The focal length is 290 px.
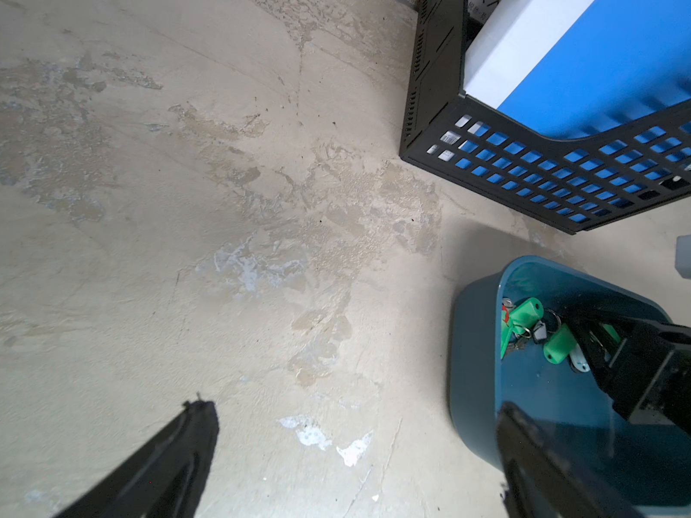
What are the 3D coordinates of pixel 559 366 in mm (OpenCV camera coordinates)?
(226, 106, 300)

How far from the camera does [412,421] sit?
238 mm

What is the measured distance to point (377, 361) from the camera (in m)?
0.239

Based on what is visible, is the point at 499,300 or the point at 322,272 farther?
the point at 322,272

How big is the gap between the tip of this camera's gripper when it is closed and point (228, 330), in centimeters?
14.1

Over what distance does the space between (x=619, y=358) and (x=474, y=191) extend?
7.40 inches

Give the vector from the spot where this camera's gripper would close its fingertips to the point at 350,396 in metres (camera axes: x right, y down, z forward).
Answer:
(0.000, 0.051, 0.130)

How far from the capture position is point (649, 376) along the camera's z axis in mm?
207

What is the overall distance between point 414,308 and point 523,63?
19.6 cm

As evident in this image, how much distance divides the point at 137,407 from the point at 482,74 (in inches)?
12.53

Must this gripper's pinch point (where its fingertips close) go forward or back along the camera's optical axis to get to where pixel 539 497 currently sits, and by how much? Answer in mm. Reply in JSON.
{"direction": "back", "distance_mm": 19}

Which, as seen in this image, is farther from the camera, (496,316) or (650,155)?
(650,155)

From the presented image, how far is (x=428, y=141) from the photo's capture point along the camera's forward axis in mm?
265

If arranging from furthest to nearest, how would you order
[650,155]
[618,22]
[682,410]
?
[650,155]
[682,410]
[618,22]

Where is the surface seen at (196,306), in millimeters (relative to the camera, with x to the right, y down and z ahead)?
(-103, 30, 206)

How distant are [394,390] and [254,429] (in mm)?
108

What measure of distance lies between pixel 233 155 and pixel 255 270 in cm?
9.1

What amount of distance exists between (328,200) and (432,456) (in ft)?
0.716

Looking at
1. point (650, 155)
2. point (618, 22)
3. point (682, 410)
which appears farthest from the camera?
point (650, 155)

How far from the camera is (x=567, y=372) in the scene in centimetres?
30.1

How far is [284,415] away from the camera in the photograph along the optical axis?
8.22 inches

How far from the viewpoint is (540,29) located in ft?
0.602

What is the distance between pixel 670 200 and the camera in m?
0.267

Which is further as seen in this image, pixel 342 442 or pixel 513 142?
pixel 513 142

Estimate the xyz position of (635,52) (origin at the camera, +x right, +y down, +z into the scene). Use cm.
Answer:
(19.7, -13.1, 18.6)

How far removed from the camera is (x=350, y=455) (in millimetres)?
217

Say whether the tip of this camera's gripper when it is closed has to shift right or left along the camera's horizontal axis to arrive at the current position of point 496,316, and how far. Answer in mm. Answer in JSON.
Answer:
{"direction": "right", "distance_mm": 105}
